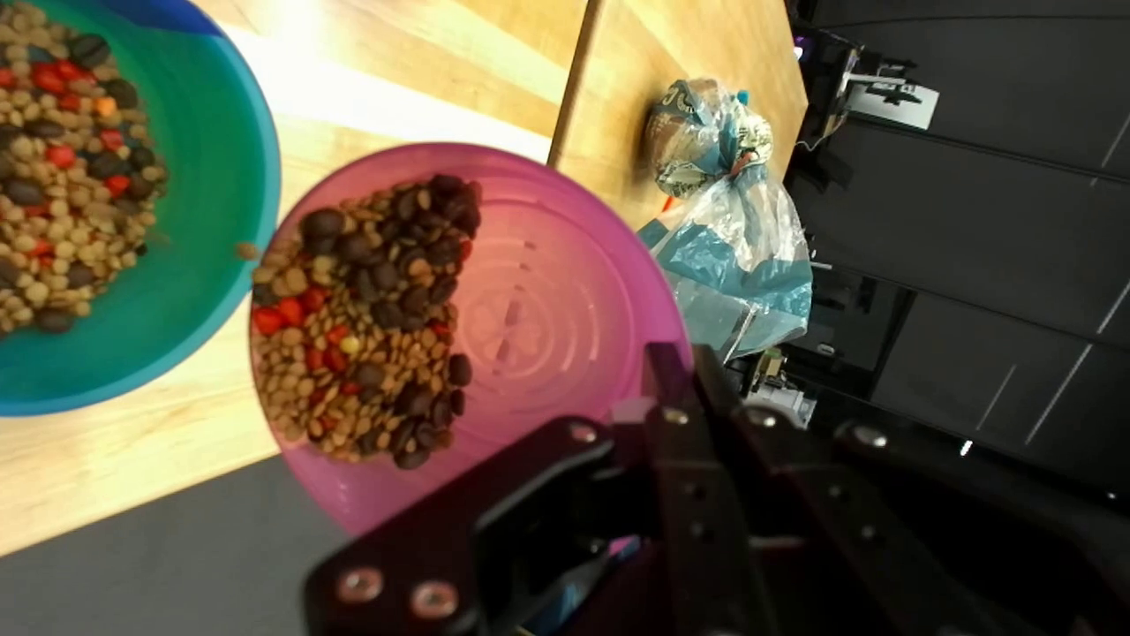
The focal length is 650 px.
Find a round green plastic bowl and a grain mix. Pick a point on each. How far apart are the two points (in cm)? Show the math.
Round green plastic bowl: at (170, 301), depth ≈ 21.4 cm
Grain mix: at (363, 376), depth ≈ 17.7 cm
Difference in the image plane ≈ 7.8 cm
Depth difference = 21.4 - 17.7 = 3.7 cm
Distance = sqrt(difference in the image plane^2 + depth difference^2) = sqrt(7.8^2 + 3.7^2) = 8.6 cm
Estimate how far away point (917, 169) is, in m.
4.713
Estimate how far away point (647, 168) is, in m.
0.728
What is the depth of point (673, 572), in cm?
7.7
